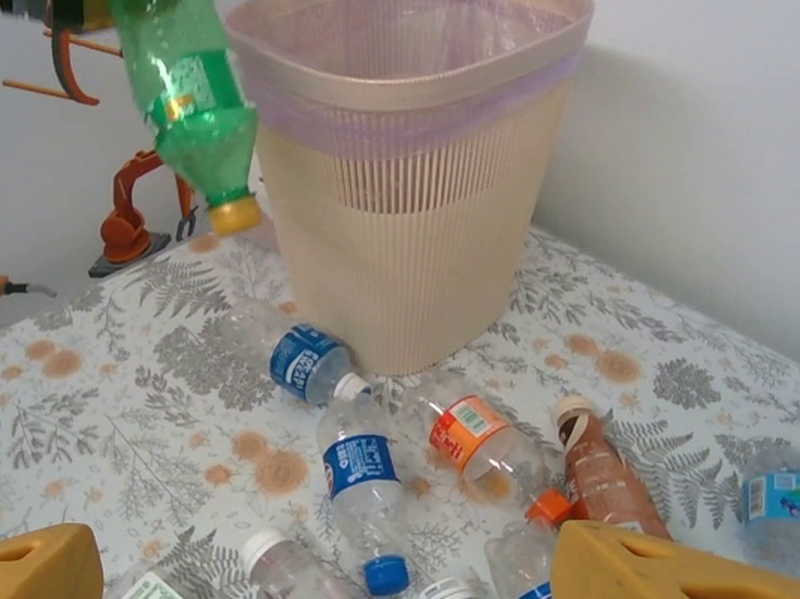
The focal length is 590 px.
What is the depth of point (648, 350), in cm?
58.3
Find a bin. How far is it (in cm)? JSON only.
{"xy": [408, 99], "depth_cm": 36.0}
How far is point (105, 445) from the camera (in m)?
0.552
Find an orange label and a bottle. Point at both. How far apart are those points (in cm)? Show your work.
Orange label: pixel (468, 421), depth ≈ 46.8 cm
Bottle: pixel (174, 39), depth ≈ 30.4 cm
Gap in the image plane ≈ 29.4 cm
Depth gap = 46.8 - 30.4 = 16.4 cm
Straight-line distance = √(gap in the image plane² + depth gap²) = √(29.4² + 16.4²) = 33.7 cm
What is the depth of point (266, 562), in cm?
40.9
